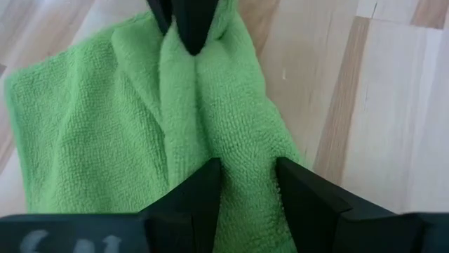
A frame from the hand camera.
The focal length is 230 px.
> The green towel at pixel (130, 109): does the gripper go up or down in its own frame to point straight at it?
Up.
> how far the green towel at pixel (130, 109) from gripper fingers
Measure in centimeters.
Roughly 7.4 centimeters.
